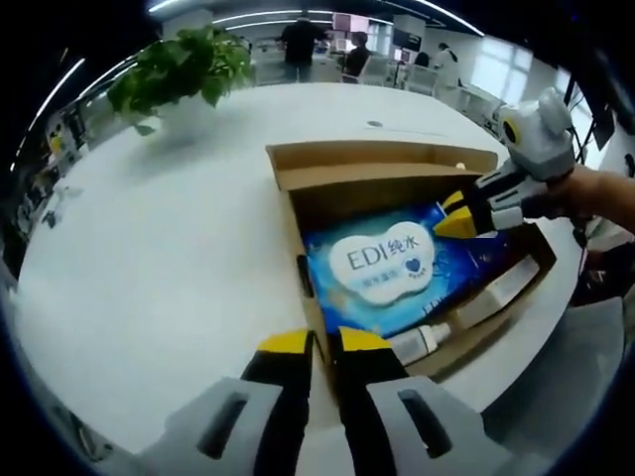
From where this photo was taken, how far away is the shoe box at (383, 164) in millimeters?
Measured from the camera, the shoe box at (383, 164) is 327 mm away.
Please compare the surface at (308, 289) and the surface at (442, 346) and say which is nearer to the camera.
Between the surface at (308, 289) and the surface at (442, 346), the one that comes first in depth is the surface at (308, 289).
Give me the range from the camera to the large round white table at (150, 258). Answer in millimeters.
Relative to the camera, the large round white table at (150, 258) sits at a depth of 212 mm.
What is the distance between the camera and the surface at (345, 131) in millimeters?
The camera is separated from the surface at (345, 131) by 440 mm.
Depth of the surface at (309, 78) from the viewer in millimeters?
Relative to the camera, the surface at (309, 78) sits at a depth of 2221 mm.
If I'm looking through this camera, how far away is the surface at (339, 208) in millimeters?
Seen from the camera, the surface at (339, 208) lies at a depth of 195 mm.
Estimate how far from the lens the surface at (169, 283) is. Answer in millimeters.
The surface at (169, 283) lies at roughly 195 mm from the camera.
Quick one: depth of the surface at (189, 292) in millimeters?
The surface at (189, 292) is at a depth of 193 mm.
